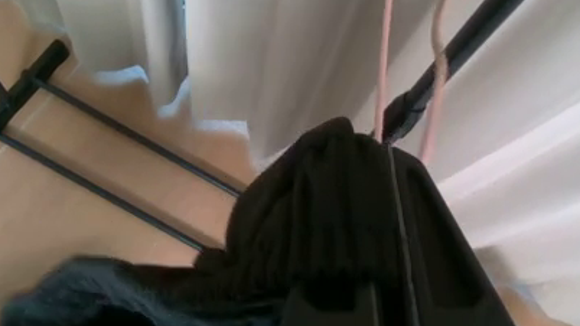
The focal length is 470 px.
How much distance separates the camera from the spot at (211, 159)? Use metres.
1.28 metres.
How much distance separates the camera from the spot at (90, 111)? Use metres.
1.25 metres.
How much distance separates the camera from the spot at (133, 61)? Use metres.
1.26 metres.
